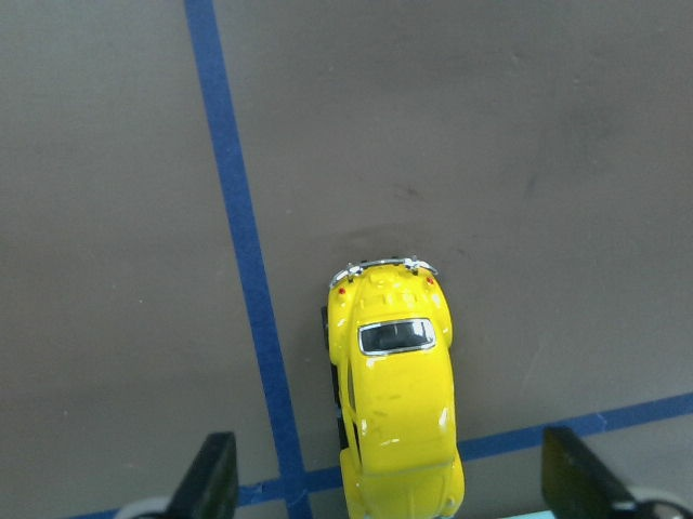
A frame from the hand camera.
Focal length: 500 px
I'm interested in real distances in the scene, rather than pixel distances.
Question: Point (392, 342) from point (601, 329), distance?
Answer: Going straight from point (392, 342) to point (601, 329) covers 10.1 centimeters.

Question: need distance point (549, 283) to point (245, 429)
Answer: Measured in 3D, the distance from point (549, 283) to point (245, 429) is 14.0 centimeters.

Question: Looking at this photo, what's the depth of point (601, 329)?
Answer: In this image, the depth of point (601, 329) is roughly 21.4 centimeters.

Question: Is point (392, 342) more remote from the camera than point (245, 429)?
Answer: no

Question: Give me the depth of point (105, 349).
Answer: The estimated depth of point (105, 349) from the camera is 19.8 centimeters.

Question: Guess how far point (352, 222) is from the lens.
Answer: Point (352, 222) is at a depth of 19.8 centimeters.

